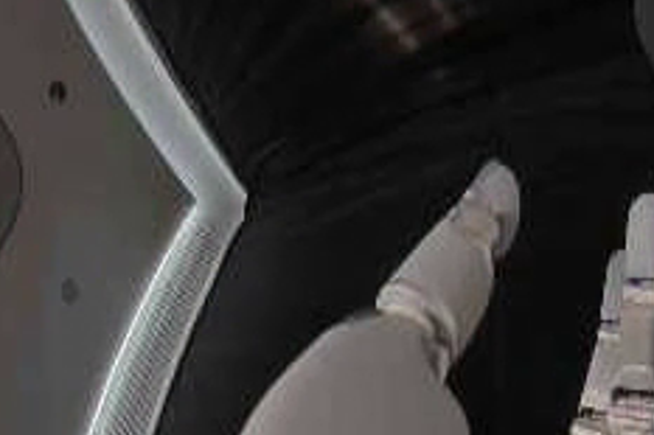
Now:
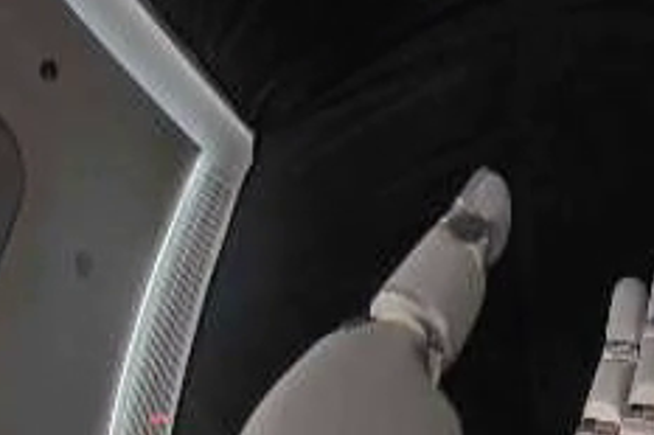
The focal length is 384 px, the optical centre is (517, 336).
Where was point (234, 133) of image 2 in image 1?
[229, 190]
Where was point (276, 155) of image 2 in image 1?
[267, 219]
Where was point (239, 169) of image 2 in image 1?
[230, 226]
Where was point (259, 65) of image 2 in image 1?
[259, 124]
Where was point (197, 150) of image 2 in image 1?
[191, 200]
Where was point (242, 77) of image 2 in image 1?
[242, 131]
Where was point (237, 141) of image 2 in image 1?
[231, 198]
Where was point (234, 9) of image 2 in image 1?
[237, 64]
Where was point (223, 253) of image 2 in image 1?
[205, 313]
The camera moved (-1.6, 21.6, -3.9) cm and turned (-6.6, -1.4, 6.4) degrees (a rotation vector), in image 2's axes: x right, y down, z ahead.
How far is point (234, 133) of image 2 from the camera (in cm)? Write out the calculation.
Match in image 1: (229, 190)
Lens distortion: too large to triangulate
Estimated depth ≈ 150.7 cm
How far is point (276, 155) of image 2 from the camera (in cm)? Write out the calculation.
Match in image 1: (267, 219)
Lens distortion: too large to triangulate
Estimated depth ≈ 142.8 cm
